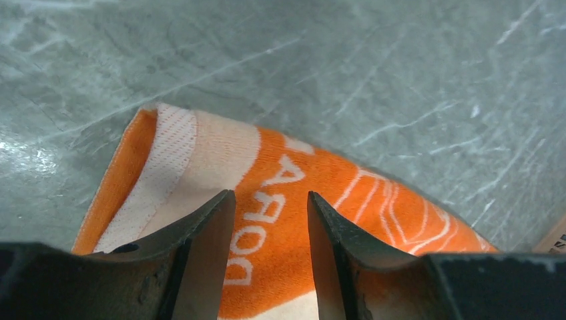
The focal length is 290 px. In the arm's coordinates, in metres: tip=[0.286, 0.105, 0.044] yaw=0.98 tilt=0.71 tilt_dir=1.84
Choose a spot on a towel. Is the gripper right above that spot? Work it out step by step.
Towel: at (191, 153)
Going straight down, the gripper lands at: (253, 180)
Offset right in the picture ≈ -0.034 m
Offset up in the picture ≈ 0.023 m
Picture right, in the arm's axes = (cos(yaw), sin(yaw)) = (cos(0.98), sin(0.98)) = (0.557, 0.830)
Picture up, in the arm's axes = (-sin(yaw), cos(yaw)) = (-0.830, 0.557)
Move = offset right · picture right + offset up · picture up = -0.034 · (0.557, 0.830) + 0.023 · (-0.830, 0.557) = (-0.038, -0.015) m
Target = tip + move = (0.286, 0.105) + (-0.038, -0.015) = (0.248, 0.090) m
Distance to move = √((-0.038)² + (-0.015)²) = 0.041 m
Lined up (within 0.02 m)? 0.041 ≥ 0.02, so no
